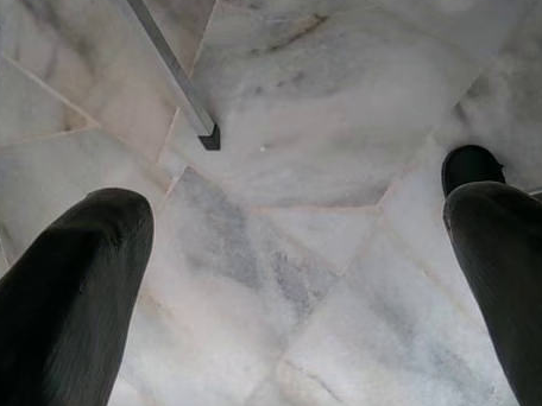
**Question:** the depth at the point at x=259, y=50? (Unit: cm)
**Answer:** 62.1 centimetres.

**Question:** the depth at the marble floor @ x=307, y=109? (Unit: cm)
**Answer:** 61.8 centimetres.

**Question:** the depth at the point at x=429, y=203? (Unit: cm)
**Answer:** 59.6 centimetres.

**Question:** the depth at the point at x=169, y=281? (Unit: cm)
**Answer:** 71.3 centimetres.

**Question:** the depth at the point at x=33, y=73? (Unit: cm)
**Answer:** 71.7 centimetres.

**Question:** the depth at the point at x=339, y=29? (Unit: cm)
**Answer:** 59.1 centimetres.

